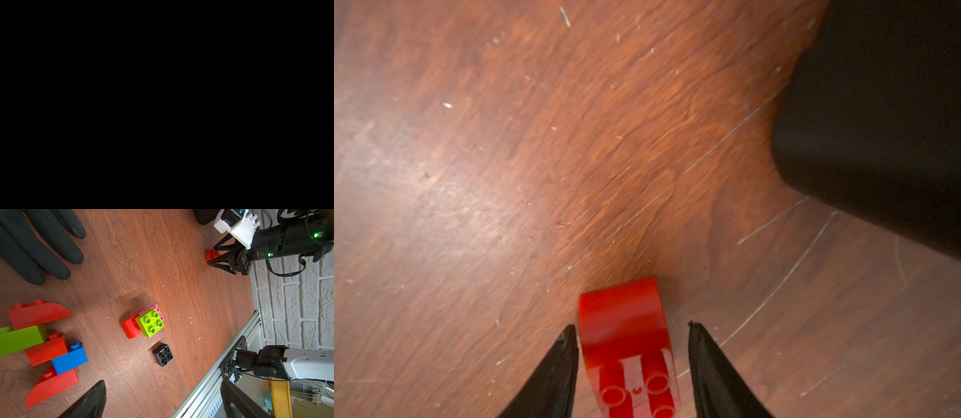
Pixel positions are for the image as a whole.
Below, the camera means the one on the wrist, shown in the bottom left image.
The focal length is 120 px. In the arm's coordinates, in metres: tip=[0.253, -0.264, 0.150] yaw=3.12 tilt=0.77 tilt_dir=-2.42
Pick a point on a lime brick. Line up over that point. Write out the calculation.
Lime brick: at (150, 322)
Spot straight below the gripper: (119, 347)
Error right in the picture ~ 0.027 m
Error up in the picture ~ 0.043 m
Picture right, in the arm's axes = (cos(yaw), sin(yaw)) = (cos(3.12), sin(3.12)) = (-1.000, 0.022)
Picture up, in the arm's axes = (-sin(yaw), cos(yaw)) = (-0.022, -1.000)
Move = error right * picture right + error up * picture up = 0.027 * (-1.000, 0.022) + 0.043 * (-0.022, -1.000) = (-0.028, -0.042) m
Goal = tip + move = (0.253, -0.264) + (-0.028, -0.042) = (0.225, -0.306) m
Distance to move = sqrt((-0.028)**2 + (-0.042)**2) = 0.050 m
Lined up before the move (within 0.02 m)? 0.050 >= 0.02, so no
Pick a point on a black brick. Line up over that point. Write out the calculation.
Black brick: at (162, 354)
Spot straight below the gripper: (119, 347)
Error right in the picture ~ 0.079 m
Error up in the picture ~ -0.020 m
Picture right, in the arm's axes = (cos(yaw), sin(yaw)) = (cos(3.12), sin(3.12)) = (-1.000, 0.022)
Picture up, in the arm's axes = (-sin(yaw), cos(yaw)) = (-0.022, -1.000)
Move = error right * picture right + error up * picture up = 0.079 * (-1.000, 0.022) + (-0.020) * (-0.022, -1.000) = (-0.079, 0.022) m
Goal = tip + move = (0.253, -0.264) + (-0.079, 0.022) = (0.174, -0.242) m
Distance to move = sqrt((-0.079)**2 + 0.022**2) = 0.082 m
Lined up before the move (within 0.02 m)? 0.082 >= 0.02, so no
